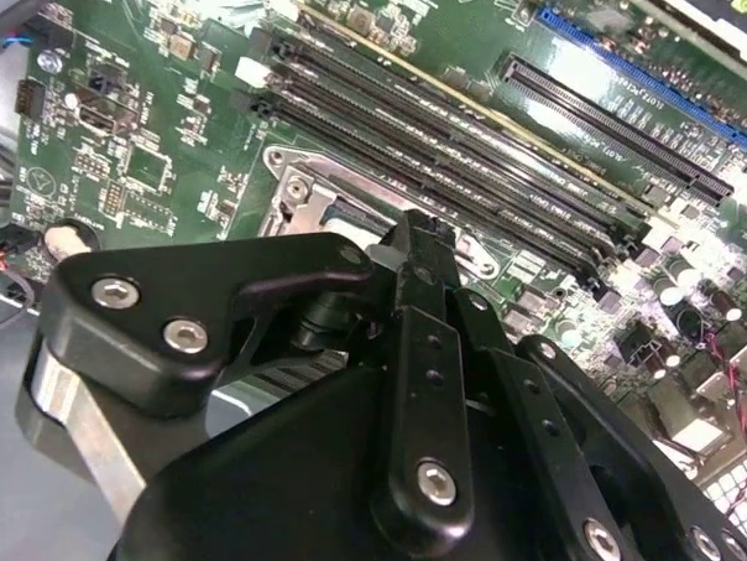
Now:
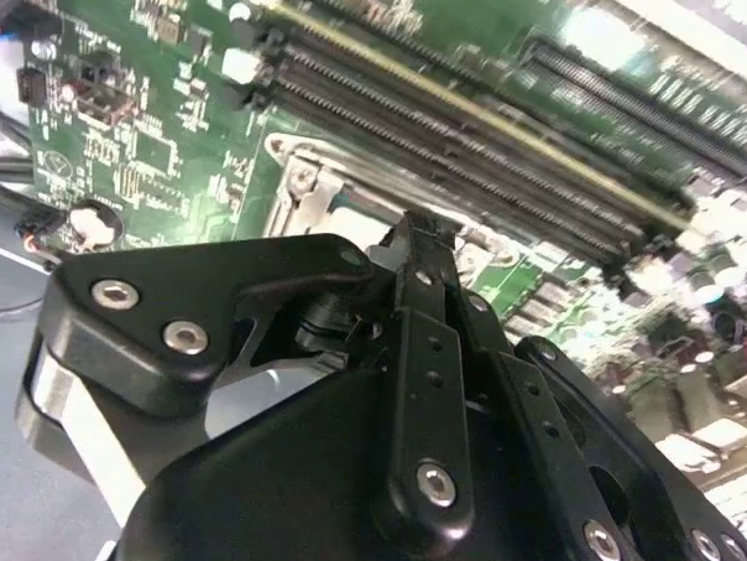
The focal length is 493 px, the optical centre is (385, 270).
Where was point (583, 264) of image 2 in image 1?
[558, 274]
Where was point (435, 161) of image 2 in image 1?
[425, 173]
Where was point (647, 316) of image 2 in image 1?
[617, 326]
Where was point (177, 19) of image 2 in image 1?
[190, 37]
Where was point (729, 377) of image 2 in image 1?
[695, 384]
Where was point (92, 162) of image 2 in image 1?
[79, 178]
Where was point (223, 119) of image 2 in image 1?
[222, 134]
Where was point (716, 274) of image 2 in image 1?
[677, 276]
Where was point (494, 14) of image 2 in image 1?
[478, 40]
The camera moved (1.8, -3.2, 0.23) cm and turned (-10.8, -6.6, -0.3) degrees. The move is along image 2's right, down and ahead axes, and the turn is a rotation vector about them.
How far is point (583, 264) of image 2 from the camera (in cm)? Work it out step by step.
Same point in image 1: (558, 274)
Lens distortion: small
Without the rotation = (558, 274) rotated by (10.8, 6.6, 0.3) degrees = (629, 179)
Disparity in y = 179 - 264 = -85 px
Pixels from centre = 179 - 270 = -91 px
Depth = (focal length · move down - pixels from centre · move ahead) / disparity = (493 · (-3.2) - (-91) · 0.23) / (-85) = (-1577.6 - (-20.93)) / (-85) = -1556.67 / (-85) = 18.3 cm
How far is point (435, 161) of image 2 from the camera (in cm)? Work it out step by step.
Same point in image 1: (425, 173)
Lens distortion: small
Without the rotation = (425, 173) rotated by (10.8, 6.6, 0.3) degrees = (488, 69)
Disparity in y = 69 - 161 = -92 px
Pixels from centre = 69 - 270 = -201 px
Depth = (focal length · move down - pixels from centre · move ahead) / disparity = (493 · (-3.2) - (-201) · 0.23) / (-92) = (-1577.6 - (-46.23)) / (-92) = -1531.37 / (-92) = 16.6 cm
